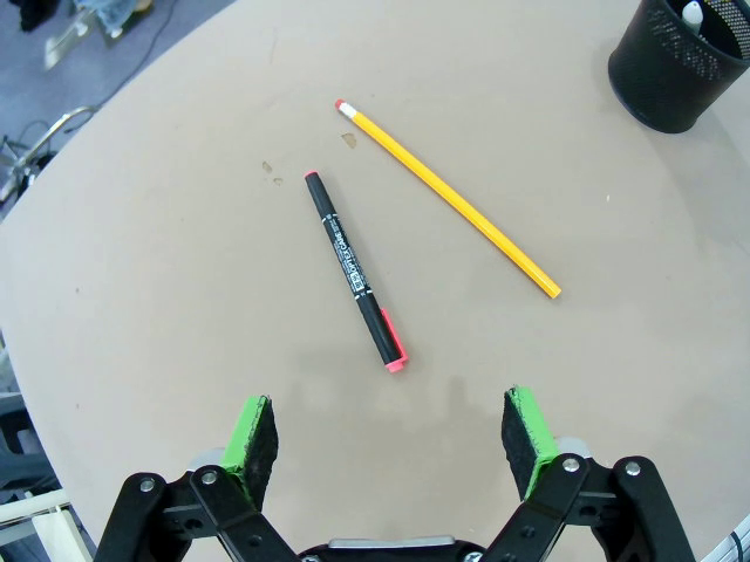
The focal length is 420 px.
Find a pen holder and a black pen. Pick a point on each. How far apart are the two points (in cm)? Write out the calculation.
Pen holder: pixel (679, 73), depth ≈ 17.5 cm
Black pen: pixel (353, 273), depth ≈ 24.8 cm
Difference across the image ≈ 21.9 cm
Depth difference = 24.8 - 17.5 = 7.3 cm
Straight-line distance = sqrt(difference across the image^2 + depth difference^2) = sqrt(21.9^2 + 7.3^2) = 23.1 cm
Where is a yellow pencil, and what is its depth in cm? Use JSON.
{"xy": [451, 199], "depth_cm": 24.8}
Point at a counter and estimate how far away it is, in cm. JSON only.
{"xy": [177, 294], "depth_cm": 27.5}
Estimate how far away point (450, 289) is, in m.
0.247
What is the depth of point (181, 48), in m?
0.301
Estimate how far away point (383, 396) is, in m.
0.246
